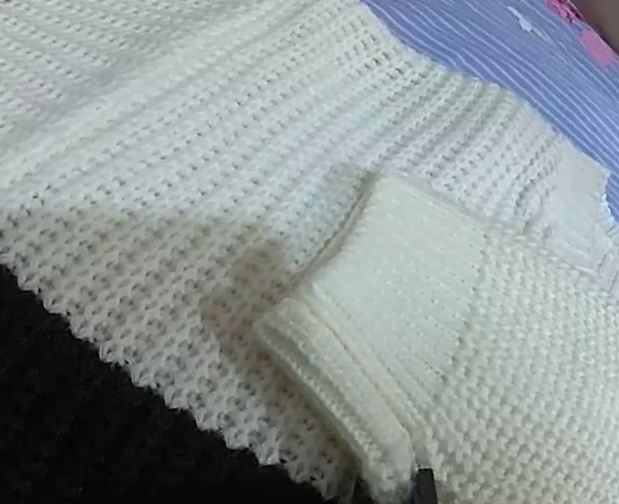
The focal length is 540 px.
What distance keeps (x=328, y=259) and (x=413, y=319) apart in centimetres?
2.8

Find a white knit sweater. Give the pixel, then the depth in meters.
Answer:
(183, 127), 0.147 meters

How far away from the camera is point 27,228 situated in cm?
11.5

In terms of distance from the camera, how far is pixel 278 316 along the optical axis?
0.124m

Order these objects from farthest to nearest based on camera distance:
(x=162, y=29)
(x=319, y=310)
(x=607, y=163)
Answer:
(x=607, y=163) → (x=162, y=29) → (x=319, y=310)

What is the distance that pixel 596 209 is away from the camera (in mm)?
211

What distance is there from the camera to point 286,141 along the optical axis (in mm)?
160

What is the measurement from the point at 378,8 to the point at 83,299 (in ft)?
0.590

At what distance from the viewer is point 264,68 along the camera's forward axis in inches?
6.67

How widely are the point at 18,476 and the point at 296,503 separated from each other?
0.198 feet

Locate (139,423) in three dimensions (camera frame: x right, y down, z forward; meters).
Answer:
(-0.036, 0.034, 0.106)

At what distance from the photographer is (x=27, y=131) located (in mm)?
129

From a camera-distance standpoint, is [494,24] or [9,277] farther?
[494,24]

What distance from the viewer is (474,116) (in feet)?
0.645

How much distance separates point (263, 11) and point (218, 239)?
0.094 meters

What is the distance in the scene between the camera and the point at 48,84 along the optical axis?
14.0 cm

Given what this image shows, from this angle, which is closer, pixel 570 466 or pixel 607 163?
pixel 570 466

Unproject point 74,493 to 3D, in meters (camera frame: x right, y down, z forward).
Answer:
(-0.049, 0.045, 0.094)
